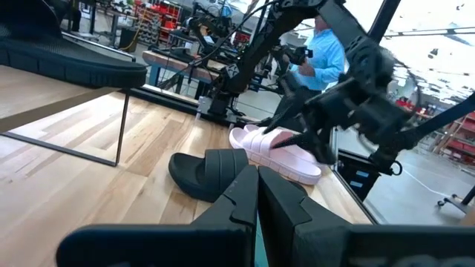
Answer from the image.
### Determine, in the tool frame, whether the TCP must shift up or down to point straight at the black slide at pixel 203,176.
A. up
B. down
B. down

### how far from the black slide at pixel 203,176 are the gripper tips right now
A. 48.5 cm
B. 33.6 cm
B. 33.6 cm

